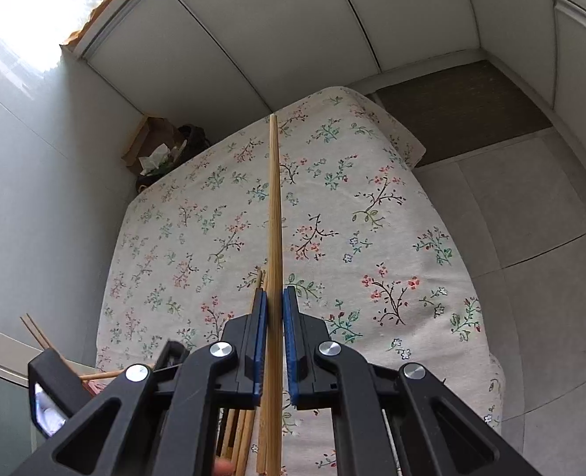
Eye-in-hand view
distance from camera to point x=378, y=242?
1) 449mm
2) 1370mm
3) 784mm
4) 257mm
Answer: 4
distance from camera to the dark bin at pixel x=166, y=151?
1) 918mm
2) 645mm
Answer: 2
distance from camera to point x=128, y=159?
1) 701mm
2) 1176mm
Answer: 1
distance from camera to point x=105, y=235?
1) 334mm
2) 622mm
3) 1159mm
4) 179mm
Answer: 2
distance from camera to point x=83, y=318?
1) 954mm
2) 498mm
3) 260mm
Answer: 2
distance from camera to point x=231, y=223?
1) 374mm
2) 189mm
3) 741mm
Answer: 1
